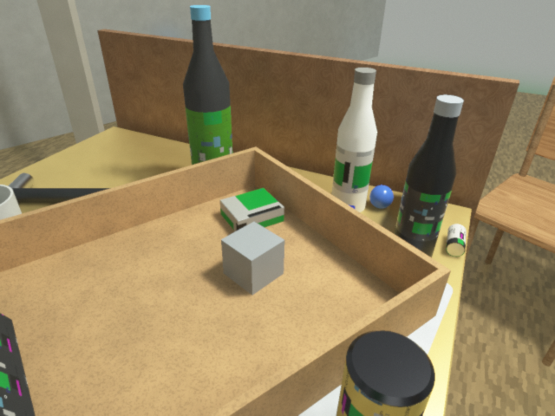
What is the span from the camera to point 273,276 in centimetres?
54.4

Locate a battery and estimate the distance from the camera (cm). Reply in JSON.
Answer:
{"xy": [456, 240], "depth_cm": 59.2}

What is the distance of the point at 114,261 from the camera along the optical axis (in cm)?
57.6

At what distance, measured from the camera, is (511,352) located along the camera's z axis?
4.835 ft

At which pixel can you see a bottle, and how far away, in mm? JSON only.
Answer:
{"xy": [355, 143], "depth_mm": 621}

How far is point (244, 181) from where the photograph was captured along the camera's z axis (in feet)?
2.430

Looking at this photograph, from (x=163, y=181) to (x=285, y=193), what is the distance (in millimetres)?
198

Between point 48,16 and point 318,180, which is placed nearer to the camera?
point 318,180

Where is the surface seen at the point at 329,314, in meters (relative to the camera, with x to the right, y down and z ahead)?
(0.064, 0.130, 0.501)

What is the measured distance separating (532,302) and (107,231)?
1719mm

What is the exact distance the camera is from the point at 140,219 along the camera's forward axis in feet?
2.120

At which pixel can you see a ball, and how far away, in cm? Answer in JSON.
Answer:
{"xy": [381, 197], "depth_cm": 68.2}

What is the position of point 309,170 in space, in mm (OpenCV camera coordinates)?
(65, -78, 842)

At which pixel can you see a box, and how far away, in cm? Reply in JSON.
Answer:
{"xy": [251, 209], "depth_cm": 64.0}

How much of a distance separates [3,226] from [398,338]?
50.1 centimetres

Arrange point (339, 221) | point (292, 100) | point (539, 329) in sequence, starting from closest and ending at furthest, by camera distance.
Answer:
point (339, 221) → point (292, 100) → point (539, 329)

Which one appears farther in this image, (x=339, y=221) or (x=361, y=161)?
(x=361, y=161)

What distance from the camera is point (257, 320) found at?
0.491 m

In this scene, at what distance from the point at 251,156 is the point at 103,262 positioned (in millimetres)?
299

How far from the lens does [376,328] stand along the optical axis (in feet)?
1.356

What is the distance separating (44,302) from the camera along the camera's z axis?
51.0 centimetres
